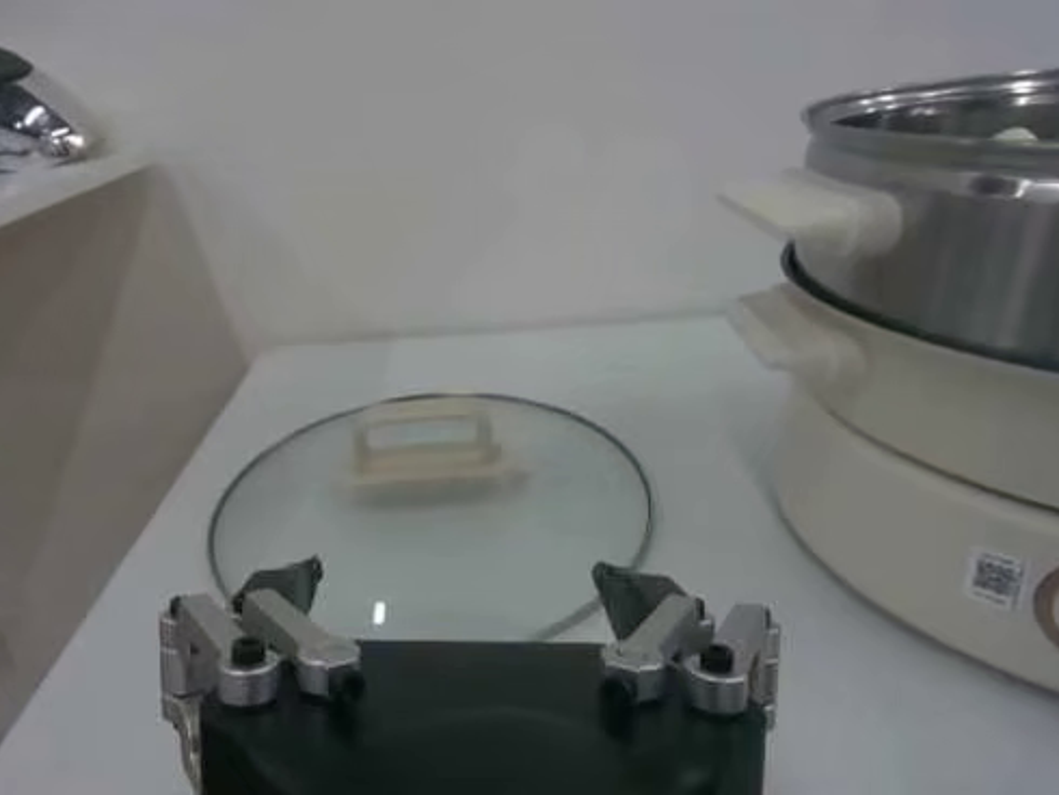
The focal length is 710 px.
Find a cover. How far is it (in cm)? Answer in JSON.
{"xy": [433, 508], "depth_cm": 45.4}
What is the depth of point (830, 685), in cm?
31.4
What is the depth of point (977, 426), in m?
0.270
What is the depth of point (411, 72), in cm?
61.2
